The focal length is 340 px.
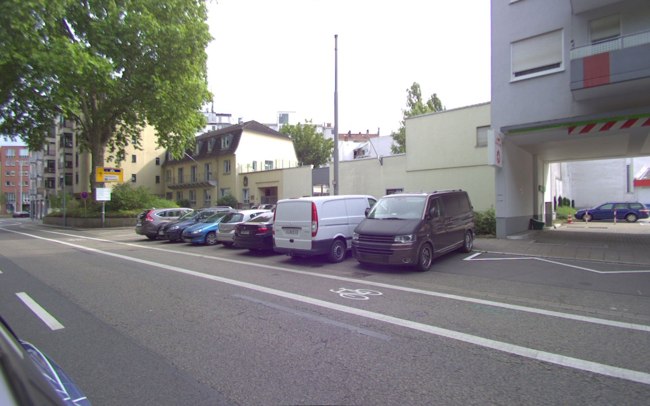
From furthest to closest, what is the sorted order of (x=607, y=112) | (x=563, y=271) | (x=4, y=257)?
(x=4, y=257)
(x=607, y=112)
(x=563, y=271)

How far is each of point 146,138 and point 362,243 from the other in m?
49.3

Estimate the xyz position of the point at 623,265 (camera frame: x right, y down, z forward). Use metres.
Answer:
(7.04, 1.44, 7.84)

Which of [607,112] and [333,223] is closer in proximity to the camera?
[333,223]

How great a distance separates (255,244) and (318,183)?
68.5 feet

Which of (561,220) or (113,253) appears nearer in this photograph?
(113,253)

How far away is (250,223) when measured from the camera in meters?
11.2

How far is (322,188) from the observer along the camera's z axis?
31.0 meters

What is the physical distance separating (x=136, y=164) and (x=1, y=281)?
45.4 meters

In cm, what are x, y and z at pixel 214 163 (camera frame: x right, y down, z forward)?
(-1299, -461, 4168)

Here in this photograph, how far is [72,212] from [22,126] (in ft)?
43.8

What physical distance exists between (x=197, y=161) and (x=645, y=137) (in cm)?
4268

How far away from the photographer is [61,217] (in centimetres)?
3475

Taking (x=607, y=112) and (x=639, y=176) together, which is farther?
(x=639, y=176)

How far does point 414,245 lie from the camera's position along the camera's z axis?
25.3 ft

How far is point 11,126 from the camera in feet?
119

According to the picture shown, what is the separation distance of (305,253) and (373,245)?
1.97m

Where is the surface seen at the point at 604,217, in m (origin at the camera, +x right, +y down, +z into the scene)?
(20.92, 1.14, 24.87)

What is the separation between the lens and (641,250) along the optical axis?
930cm

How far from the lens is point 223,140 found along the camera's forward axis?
136 feet

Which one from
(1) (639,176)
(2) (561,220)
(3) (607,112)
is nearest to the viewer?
(3) (607,112)

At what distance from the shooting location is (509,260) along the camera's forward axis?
879 centimetres

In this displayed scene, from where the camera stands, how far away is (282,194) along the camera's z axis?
3436cm
